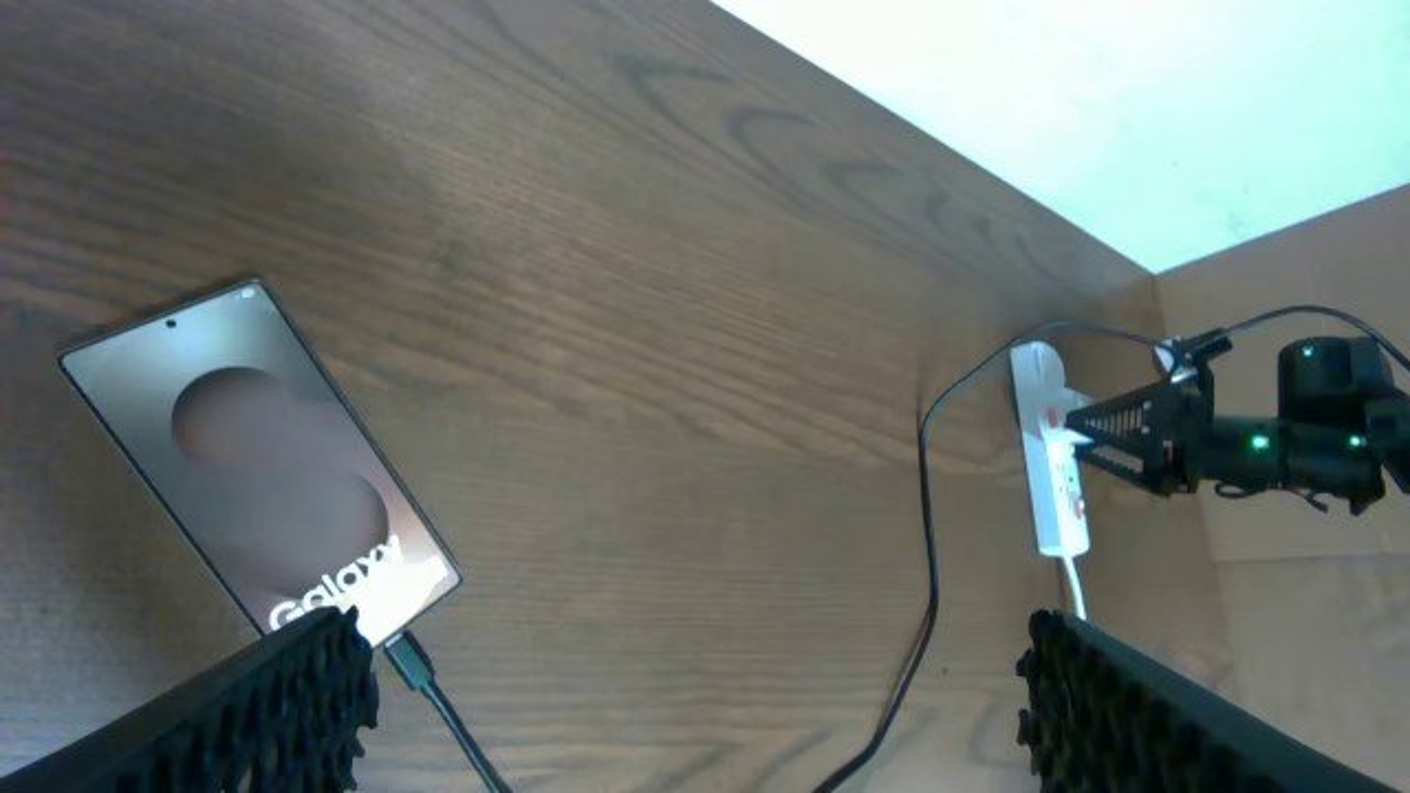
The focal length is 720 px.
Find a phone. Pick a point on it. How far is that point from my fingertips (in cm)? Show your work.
Where the fingertips would meet: at (704, 651), depth ≈ 9.5 cm
Phone: at (208, 388), depth ≈ 28.8 cm
Forward = object depth − fingertip depth = 28.8 − 9.5 = 19.3 cm
Right of the fingertips ≈ -20.4 cm
Down from the fingertips ≈ -3.7 cm
Distance = √(forward² + right² + down²) = √(19.3² + (-20.4)² + (-3.7)²) = 28.3 cm
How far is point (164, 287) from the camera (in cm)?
29.4
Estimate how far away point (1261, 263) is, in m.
0.945
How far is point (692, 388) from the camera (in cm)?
45.6
